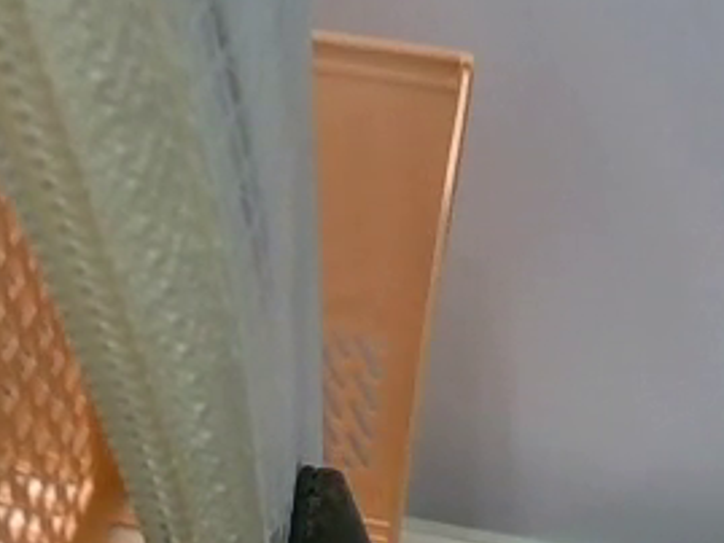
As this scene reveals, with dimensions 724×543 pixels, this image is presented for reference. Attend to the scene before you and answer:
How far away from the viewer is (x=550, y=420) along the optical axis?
22.55 inches

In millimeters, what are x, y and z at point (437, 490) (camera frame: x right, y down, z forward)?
(43, 127, 605)

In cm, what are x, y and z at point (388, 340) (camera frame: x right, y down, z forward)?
(1.2, 3.1, 46.7)

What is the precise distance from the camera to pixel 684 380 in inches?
21.70

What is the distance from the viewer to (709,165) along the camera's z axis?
48.9 centimetres

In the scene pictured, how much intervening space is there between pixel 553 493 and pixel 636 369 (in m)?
0.096

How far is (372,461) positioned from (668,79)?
8.54 inches

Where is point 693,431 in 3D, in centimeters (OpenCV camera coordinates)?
(17.7, 8.7, 56.8)

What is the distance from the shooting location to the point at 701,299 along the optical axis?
1.722ft

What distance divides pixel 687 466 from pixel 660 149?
0.192 metres

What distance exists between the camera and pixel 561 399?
0.566 meters

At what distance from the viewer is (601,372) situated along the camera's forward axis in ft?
1.815

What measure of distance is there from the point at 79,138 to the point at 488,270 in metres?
0.460

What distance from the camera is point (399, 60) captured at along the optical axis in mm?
405

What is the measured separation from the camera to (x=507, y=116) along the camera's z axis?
48.7cm

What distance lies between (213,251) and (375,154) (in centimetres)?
34.2

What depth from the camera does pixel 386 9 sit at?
46.7 cm
